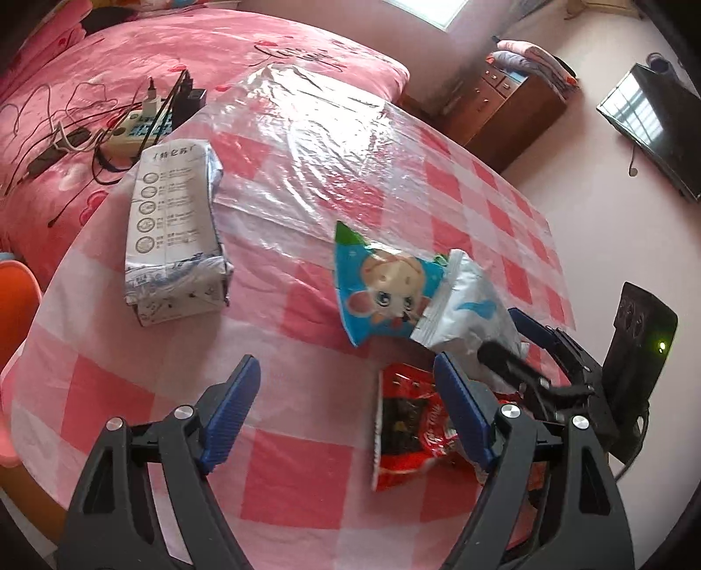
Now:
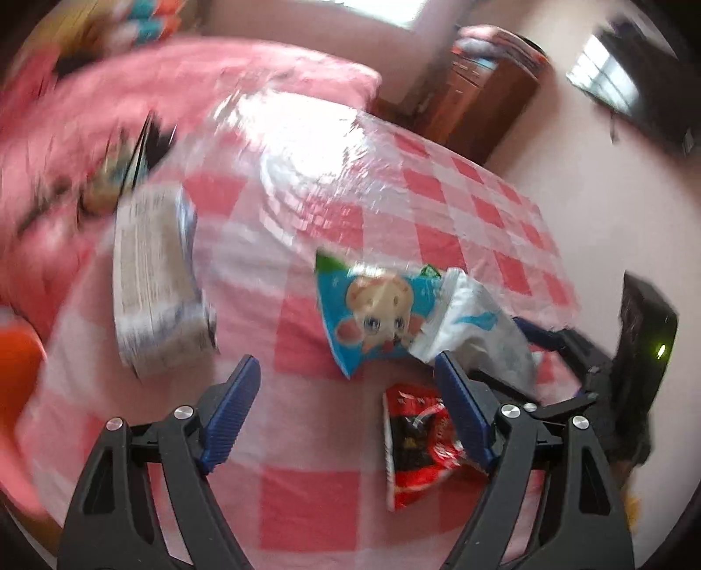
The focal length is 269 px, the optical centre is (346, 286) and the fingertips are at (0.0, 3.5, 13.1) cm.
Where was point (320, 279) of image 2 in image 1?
[338, 250]
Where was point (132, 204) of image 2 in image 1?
[158, 151]
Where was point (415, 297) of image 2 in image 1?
[427, 281]
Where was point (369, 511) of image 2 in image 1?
[357, 489]
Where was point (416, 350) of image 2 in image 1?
[419, 335]
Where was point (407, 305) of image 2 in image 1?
[419, 286]
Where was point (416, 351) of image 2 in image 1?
[418, 336]
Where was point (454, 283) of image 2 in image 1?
[458, 265]
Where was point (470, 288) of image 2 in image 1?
[473, 272]
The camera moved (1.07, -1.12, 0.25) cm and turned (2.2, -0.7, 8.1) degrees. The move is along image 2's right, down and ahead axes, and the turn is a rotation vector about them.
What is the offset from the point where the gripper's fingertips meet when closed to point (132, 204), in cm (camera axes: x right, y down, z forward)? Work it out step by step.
Same point in image 1: (158, 151)
Lens distortion: too large to triangulate
Estimated depth ~ 14.4 cm
Right of the camera ~ -15.7 cm
Down from the camera ~ -6.1 cm
From the fingertips = (right, down, depth) - fingertips = (-15.7, -6.1, 14.4) - (0.0, 3.5, 13.1) = (-15.7, -9.6, 1.3) cm
Is that point where the fingertips would close? no
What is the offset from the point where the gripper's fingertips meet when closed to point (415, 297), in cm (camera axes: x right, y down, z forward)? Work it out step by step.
Same point in image 1: (427, 281)
Lens distortion: small
Corrected for the turn = (427, 281) rotated by (-2.2, 0.7, -8.1) degrees = (430, 280)
Shift in y = 280 - 297 = -17 px
Pixels from centre = 280 - 286 = -6 px
Depth = (focal length * move down - pixels from centre * move ahead) / shift = (269 * (-1.12) - (-6) * 0.25) / (-17) = (-301.28 - (-1.5)) / (-17) = -299.78 / (-17) = 17.6 cm
Right of the camera = (x - centre x) * depth / focal length = (415 - 346) * 17.6 / 269 = 4.5 cm
Down from the camera = (y - centre y) * depth / focal length = (297 - 286) * 17.6 / 269 = 0.7 cm
From the fingertips = (right, down, depth) - fingertips = (4.5, 0.7, 17.6) - (0.0, 3.5, 13.1) = (4.5, -2.8, 4.5) cm
Is that point where the fingertips would close? no
